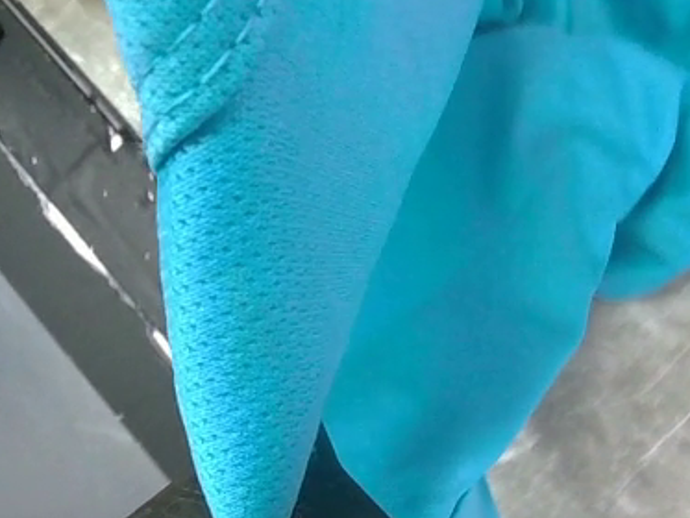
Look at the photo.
Query: does point (91, 363) sit further than 200 mm away from the lens
Return a boolean.
Result: True
Query: distance from camera to point (245, 354)?
Result: 76 mm
Query: Can you tell how far point (106, 513) is from the camera?
Result: 425 mm
Query: What distance separates point (169, 474) from the camera?
Result: 418 mm
Query: What's the camera's distance to point (642, 250)?
Result: 358 mm
